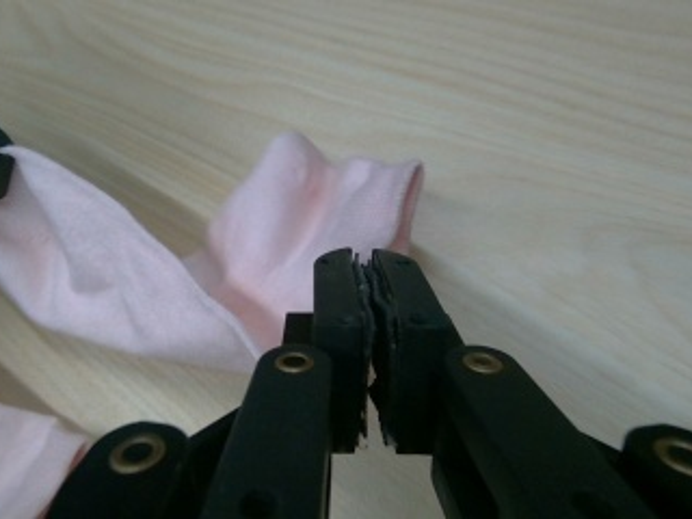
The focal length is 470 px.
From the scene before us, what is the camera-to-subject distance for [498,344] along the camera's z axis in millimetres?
136

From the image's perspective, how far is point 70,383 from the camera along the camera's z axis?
160 millimetres

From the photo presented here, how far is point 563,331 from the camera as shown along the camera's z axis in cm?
13.4

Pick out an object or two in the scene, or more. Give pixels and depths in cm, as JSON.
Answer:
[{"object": "cuff", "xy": [340, 204], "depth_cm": 14.9}, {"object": "sock", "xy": [81, 269], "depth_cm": 13.4}]

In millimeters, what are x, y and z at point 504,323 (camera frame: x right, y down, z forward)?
(46, 18, 138)

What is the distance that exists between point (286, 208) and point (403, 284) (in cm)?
7.0

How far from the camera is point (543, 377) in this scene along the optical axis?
130mm

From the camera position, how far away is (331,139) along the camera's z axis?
17.9 cm

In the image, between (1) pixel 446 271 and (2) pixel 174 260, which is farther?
(1) pixel 446 271

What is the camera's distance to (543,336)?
0.134 m

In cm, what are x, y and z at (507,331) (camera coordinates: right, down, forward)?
(4.6, 2.1, 13.7)

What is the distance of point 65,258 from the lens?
0.136 metres

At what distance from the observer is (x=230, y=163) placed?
7.29 inches

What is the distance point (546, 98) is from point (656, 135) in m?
0.036

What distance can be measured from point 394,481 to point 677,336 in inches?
3.30

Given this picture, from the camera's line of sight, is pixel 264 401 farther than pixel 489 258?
No

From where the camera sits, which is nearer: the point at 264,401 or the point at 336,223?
the point at 264,401

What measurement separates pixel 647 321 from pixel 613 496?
3.90 inches
